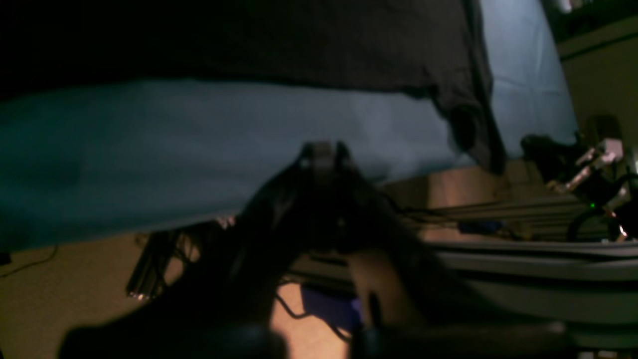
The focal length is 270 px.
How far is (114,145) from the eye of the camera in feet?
0.530

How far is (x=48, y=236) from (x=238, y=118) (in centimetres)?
13.2

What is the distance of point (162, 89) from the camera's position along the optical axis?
0.183 metres

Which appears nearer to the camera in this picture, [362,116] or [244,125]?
[244,125]

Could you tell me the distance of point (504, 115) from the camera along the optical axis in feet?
1.850

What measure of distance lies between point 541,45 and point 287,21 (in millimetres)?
1022

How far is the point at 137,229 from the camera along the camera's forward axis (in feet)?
0.544

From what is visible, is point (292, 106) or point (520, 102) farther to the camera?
point (520, 102)

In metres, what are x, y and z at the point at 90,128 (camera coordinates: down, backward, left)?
(-0.031, -0.156, 0.136)

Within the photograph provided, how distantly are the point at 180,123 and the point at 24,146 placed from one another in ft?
0.254

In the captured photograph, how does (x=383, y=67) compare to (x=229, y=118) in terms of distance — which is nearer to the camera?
(x=229, y=118)

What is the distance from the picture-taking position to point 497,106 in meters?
0.547

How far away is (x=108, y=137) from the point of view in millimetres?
160

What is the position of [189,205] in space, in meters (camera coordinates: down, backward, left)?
(0.015, -0.182, 0.091)

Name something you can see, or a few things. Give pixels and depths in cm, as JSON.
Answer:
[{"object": "T-shirt", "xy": [298, 45], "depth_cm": 26.0}, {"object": "teal cloth", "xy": [199, 140], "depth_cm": 19.2}]

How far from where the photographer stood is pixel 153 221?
6.67 inches

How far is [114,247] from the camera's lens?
0.773m
